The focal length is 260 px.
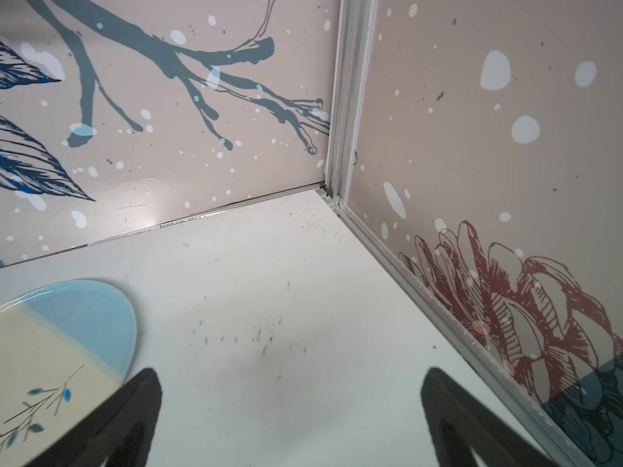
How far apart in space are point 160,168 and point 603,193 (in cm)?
53.6

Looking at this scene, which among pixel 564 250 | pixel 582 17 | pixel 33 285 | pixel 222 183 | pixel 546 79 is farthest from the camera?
pixel 222 183

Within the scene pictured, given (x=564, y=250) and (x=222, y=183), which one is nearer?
(x=564, y=250)

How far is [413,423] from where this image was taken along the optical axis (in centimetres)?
25.4

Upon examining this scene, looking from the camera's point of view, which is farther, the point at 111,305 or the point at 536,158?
the point at 111,305

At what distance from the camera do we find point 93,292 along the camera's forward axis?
0.309 meters

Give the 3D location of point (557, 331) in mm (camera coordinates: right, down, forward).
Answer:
(244, 92, 288)

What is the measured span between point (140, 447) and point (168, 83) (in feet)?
1.420

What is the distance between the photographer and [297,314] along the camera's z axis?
326mm

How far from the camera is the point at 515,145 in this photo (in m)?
0.277

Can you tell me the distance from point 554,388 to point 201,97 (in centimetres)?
56.8

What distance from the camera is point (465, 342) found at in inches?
14.49

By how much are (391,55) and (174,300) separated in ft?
1.404

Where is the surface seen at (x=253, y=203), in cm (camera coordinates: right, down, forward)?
(-11.6, -5.6, 51.5)

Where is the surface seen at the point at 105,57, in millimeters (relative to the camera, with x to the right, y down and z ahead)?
(-273, -218, 326)

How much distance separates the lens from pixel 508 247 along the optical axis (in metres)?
0.309

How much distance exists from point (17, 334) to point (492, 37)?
573mm

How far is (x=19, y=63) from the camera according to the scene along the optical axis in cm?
29.1

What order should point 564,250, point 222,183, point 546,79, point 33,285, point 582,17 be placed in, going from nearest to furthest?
1. point 582,17
2. point 546,79
3. point 564,250
4. point 33,285
5. point 222,183

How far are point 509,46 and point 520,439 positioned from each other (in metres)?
0.311

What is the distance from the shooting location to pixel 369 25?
1.297 ft

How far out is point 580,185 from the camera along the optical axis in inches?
9.57
